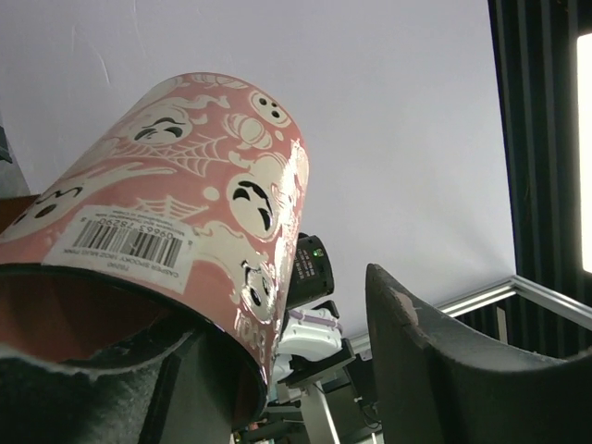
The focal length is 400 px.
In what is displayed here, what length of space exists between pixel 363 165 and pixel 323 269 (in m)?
0.522

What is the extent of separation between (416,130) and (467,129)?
0.415 feet

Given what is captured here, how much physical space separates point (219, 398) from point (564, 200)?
2742 mm

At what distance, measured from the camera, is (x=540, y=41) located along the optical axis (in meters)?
2.203

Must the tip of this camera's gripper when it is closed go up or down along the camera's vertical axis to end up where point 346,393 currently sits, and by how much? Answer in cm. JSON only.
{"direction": "down", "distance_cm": 25.5}

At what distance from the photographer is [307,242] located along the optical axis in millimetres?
345

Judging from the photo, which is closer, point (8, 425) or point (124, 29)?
point (8, 425)

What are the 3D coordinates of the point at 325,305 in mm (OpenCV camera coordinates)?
(43, 122, 581)

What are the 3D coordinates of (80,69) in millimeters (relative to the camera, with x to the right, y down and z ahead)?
(-356, -252, 672)

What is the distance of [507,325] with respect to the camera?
2940mm

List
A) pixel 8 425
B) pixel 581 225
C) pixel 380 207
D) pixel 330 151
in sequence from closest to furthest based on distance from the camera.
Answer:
pixel 8 425 → pixel 330 151 → pixel 380 207 → pixel 581 225

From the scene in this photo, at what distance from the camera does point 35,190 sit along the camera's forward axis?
678 millimetres

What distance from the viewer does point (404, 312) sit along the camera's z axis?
3.80 inches

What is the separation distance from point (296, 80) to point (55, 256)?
72.7cm

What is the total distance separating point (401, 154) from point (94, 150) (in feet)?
2.569

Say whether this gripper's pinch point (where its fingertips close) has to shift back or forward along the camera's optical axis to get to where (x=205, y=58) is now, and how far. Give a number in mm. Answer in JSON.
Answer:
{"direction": "forward", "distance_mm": 564}

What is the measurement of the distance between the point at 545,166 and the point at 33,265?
2.776 metres

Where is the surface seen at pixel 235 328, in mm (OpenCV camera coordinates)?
(-14, 25, 96)

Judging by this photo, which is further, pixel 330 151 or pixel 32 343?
pixel 330 151

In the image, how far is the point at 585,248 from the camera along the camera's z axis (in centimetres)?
225.2

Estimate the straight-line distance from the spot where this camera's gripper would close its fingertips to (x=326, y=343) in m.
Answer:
0.412

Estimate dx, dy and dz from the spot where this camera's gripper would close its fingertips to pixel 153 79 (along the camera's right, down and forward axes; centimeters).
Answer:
(-25.1, -26.7, 55.1)

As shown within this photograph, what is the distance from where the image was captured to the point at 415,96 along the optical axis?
823 millimetres

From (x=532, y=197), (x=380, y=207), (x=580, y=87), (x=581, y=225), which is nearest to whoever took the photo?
(x=380, y=207)

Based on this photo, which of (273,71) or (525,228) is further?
(525,228)

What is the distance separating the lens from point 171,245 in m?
0.094

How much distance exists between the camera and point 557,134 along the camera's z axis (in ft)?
7.305
